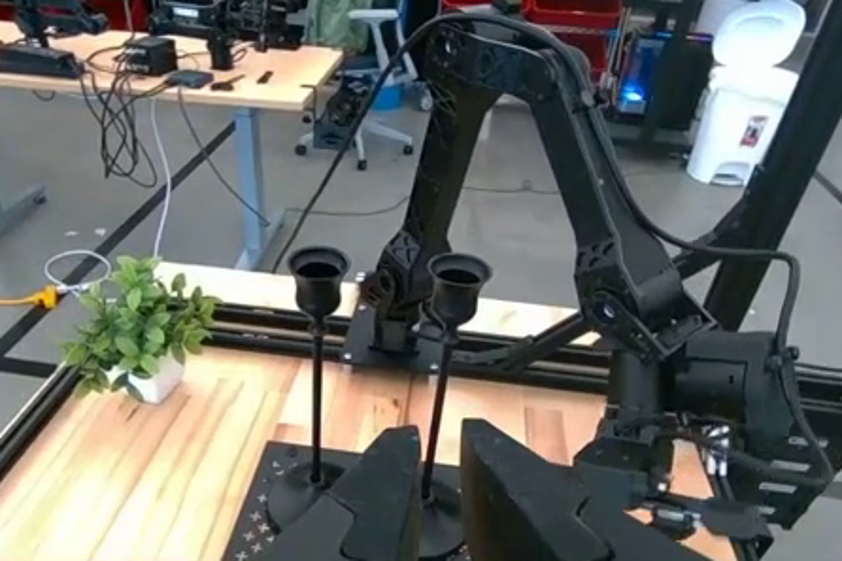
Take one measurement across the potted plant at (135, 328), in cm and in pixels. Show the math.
Physical span ≈ 14.0 cm
Endpoints: (92, 392), (165, 286)
Apparent span = √((165 - 92)² + (392 - 286)²) = 129 px
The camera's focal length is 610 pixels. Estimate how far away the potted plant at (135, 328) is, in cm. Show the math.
Distance = focal length × physical span / apparent span = 610 × 14.0 / 129 = 66.2 cm
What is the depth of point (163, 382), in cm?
69.8
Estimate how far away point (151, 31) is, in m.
2.177
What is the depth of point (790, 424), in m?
0.447
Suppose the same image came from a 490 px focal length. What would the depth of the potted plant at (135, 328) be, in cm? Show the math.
Distance = focal length × physical span / apparent span = 490 × 14.0 / 129 = 53.2 cm
